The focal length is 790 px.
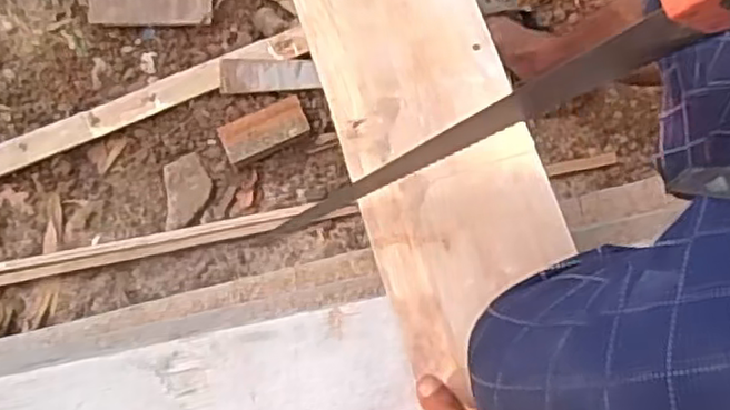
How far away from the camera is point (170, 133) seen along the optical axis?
45.43 inches

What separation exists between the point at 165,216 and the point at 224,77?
21.9cm

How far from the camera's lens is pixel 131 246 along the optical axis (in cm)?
110.0

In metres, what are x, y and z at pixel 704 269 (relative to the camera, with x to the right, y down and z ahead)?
(0.197, 0.037, 0.457)

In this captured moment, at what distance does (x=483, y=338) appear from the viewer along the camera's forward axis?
53.4 cm

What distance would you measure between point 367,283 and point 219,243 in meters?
0.320

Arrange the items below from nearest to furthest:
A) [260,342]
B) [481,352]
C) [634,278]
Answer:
[634,278] → [481,352] → [260,342]

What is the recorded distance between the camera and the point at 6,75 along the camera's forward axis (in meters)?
1.206

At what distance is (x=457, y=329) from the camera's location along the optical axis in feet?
2.076

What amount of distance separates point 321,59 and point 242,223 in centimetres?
44.6

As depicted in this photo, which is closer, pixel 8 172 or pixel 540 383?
pixel 540 383

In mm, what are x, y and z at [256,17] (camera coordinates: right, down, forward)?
(-168, -291, 1200)

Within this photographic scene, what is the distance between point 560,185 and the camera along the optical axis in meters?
1.096

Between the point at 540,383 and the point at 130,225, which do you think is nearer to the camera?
the point at 540,383

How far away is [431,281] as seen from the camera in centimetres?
64.2

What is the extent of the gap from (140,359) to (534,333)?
1.092ft

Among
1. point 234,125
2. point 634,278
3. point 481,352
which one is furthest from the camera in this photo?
point 234,125

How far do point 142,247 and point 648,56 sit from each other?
0.797 m

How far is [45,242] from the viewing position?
1.136 m

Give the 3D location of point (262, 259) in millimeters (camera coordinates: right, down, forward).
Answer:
(-143, 75, 1099)

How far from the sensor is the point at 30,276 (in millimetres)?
1103

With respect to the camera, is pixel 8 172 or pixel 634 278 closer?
pixel 634 278

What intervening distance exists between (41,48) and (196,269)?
1.449 ft
